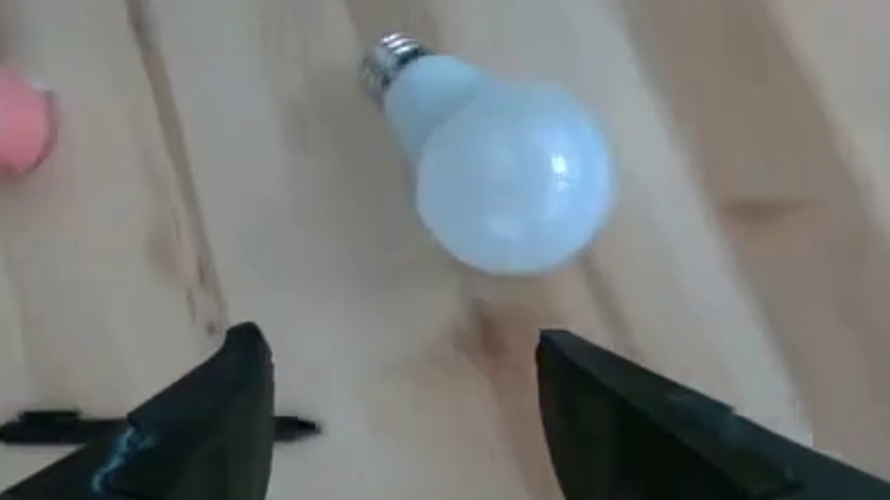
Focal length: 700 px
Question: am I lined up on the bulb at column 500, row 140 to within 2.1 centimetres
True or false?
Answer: False

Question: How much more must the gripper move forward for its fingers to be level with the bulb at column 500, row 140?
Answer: 9.4 centimetres

